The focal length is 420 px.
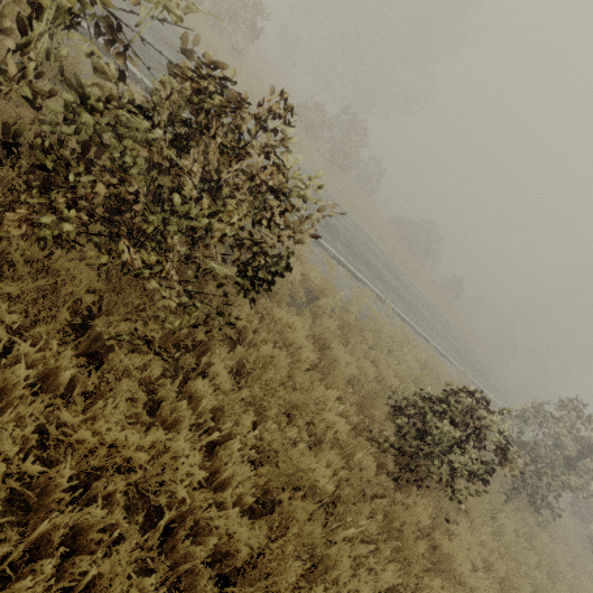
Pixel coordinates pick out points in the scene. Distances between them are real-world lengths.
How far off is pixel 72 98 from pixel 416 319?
602 inches

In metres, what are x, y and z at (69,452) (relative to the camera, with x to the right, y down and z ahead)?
(-1.44, 1.00, 2.84)

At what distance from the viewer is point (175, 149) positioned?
3.73 metres

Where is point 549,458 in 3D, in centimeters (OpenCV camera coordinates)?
(773, 492, 1214)

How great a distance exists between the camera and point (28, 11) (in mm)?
2633

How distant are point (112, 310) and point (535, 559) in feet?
33.9

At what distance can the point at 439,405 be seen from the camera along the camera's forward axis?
6551 mm

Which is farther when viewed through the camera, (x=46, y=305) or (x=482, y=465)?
(x=482, y=465)

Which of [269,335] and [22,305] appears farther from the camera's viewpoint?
[269,335]

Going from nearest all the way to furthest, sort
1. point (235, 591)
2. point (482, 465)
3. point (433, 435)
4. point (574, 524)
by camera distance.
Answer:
point (235, 591) < point (433, 435) < point (482, 465) < point (574, 524)

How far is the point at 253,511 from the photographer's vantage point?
4218mm

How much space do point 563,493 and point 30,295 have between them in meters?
23.8

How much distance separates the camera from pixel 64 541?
2.82m

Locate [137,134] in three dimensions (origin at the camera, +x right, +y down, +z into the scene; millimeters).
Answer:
(-1193, -1232, 3277)

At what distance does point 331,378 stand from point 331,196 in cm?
1330

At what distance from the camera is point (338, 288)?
35.8 feet

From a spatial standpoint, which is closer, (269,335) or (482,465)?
(269,335)

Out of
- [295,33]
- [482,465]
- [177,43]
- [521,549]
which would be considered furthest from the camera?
[295,33]

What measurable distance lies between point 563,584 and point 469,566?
23.6 ft

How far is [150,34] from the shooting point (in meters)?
10.1

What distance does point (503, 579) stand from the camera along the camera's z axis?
7.06 metres
